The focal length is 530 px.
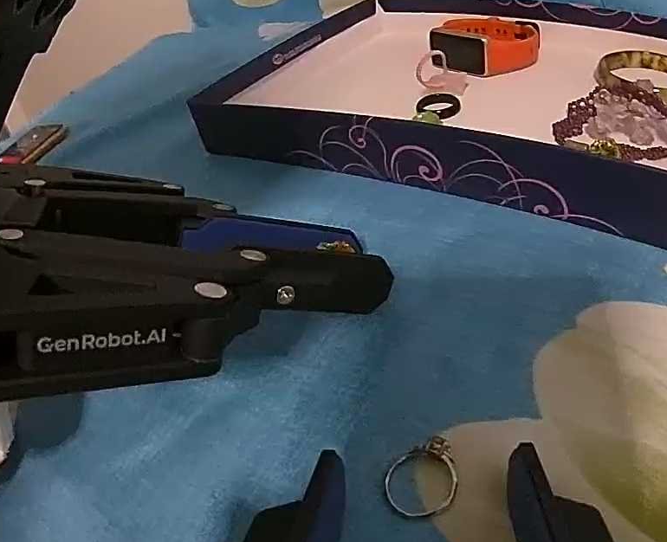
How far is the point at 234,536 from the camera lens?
0.124 meters

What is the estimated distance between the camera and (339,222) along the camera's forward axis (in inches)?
8.17

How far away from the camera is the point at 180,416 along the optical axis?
15.8 cm

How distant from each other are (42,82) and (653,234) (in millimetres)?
1229

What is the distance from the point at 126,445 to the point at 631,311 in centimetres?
16.4

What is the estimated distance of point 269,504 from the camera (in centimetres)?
12.9

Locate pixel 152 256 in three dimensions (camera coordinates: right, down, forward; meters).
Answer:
(-0.042, -0.004, 0.117)

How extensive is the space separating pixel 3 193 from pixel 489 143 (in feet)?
0.519

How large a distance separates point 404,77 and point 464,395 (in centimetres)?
22.1

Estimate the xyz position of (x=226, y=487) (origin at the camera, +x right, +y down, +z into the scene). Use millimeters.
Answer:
(-31, 58, 136)

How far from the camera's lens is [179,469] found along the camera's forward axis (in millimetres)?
144

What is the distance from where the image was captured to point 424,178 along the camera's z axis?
0.679ft

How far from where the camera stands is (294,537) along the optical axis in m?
0.084

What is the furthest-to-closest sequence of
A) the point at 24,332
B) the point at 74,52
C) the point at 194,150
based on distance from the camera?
the point at 74,52 → the point at 194,150 → the point at 24,332

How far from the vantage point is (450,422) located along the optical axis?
0.435 feet

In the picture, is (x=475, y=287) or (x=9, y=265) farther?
(x=475, y=287)

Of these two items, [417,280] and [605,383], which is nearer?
[605,383]
